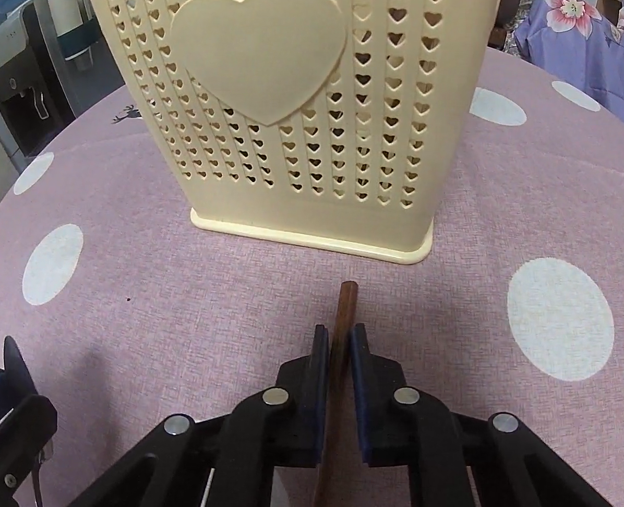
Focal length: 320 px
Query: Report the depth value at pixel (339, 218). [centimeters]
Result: 13.9 centimeters
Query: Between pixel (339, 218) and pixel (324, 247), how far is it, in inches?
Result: 0.8 inches
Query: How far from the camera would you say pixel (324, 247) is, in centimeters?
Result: 15.5 centimeters
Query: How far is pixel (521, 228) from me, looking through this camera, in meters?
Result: 0.153 meters
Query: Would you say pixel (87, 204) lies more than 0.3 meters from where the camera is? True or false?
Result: false
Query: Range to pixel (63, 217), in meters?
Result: 0.203 meters
